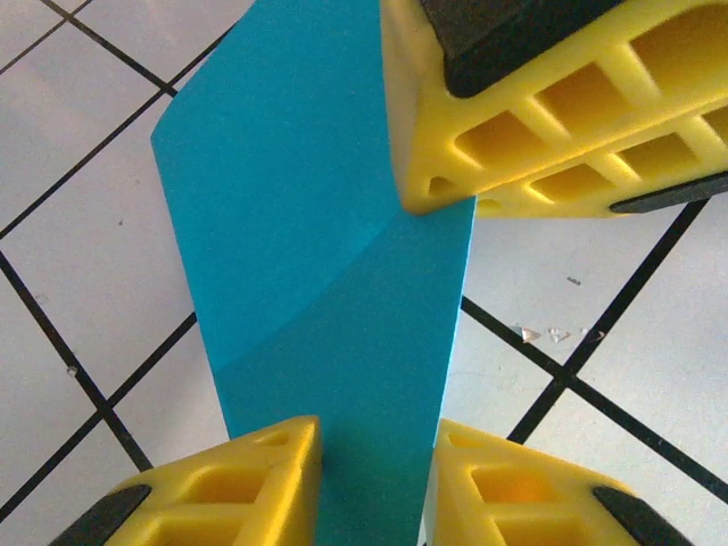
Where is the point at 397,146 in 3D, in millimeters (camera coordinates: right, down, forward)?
(6, -22, 77)

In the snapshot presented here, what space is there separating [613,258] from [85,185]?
7.93 inches

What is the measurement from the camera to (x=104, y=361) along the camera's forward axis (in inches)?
5.99

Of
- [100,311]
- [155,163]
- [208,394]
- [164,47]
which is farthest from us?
[164,47]

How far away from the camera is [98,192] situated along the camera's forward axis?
0.185m

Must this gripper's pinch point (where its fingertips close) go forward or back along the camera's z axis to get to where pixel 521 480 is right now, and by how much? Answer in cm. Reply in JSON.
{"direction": "back", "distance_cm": 2.2}

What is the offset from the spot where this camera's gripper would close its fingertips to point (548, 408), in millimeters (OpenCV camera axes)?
(48, 1, 24)

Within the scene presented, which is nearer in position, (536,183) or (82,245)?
(536,183)

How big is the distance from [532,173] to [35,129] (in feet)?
0.777

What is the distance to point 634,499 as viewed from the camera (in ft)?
0.198

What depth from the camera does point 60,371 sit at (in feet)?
0.506

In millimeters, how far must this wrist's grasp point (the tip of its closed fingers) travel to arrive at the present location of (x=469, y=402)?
40

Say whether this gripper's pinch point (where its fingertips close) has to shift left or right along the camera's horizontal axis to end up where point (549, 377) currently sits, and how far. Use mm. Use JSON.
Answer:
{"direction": "right", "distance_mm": 49}

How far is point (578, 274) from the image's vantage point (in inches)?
5.12

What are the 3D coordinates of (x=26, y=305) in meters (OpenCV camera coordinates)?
(-0.128, 0.011, 0.169)

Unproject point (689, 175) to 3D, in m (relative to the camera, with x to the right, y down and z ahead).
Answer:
(0.048, -0.015, 0.066)

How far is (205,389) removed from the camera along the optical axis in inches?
5.53

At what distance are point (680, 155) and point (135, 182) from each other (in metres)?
0.184

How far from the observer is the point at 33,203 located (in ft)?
0.628

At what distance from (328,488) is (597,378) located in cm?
7.5

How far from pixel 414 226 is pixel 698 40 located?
0.054m

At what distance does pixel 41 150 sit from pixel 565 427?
239 millimetres

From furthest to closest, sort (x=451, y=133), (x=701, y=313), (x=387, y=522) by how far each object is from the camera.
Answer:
(x=701, y=313)
(x=387, y=522)
(x=451, y=133)

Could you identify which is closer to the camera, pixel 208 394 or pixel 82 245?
pixel 208 394

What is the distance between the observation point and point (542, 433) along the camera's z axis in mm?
116

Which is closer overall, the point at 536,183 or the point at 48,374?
the point at 536,183

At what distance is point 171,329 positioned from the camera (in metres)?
0.152
